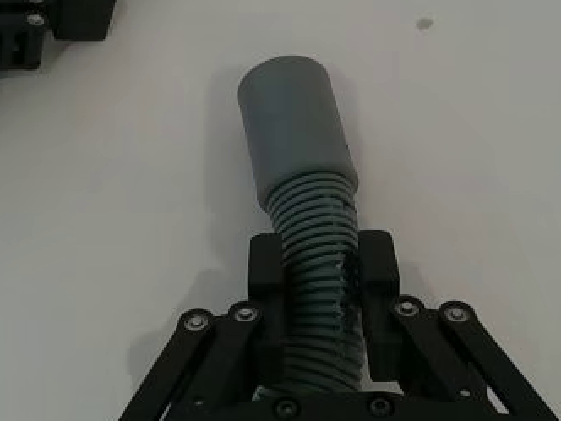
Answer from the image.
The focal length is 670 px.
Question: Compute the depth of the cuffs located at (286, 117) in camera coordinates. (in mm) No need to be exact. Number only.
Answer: 175

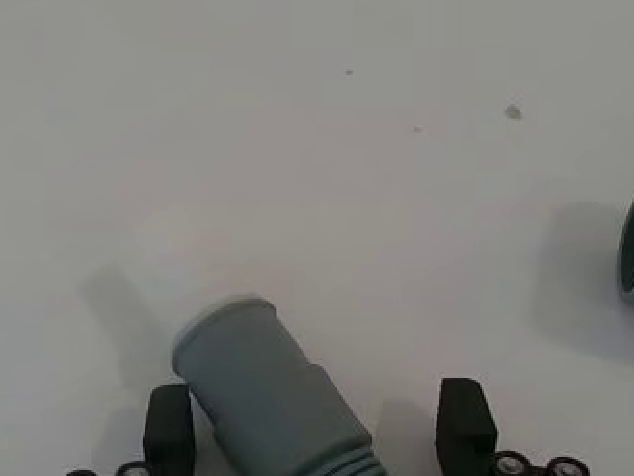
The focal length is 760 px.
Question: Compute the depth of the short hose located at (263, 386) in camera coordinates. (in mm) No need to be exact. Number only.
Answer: 139

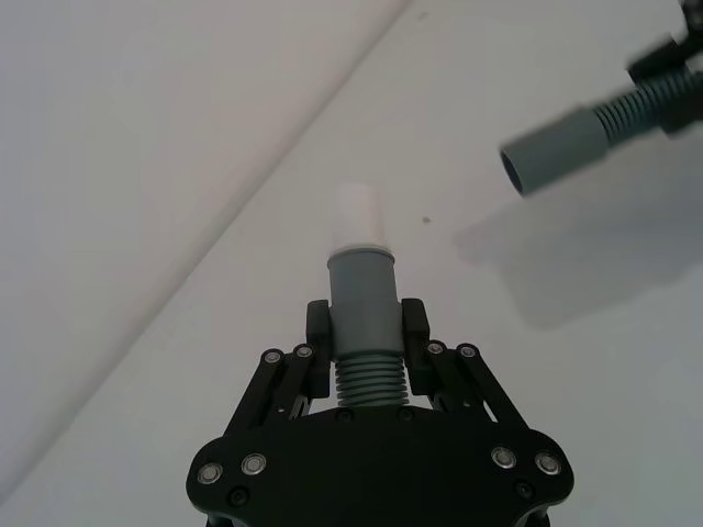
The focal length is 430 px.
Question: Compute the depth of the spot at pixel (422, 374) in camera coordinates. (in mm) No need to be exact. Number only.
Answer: 132

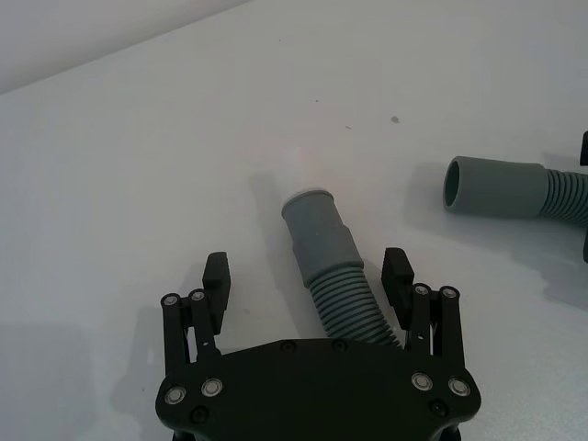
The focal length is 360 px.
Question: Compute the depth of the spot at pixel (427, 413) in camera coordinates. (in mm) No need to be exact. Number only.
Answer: 88

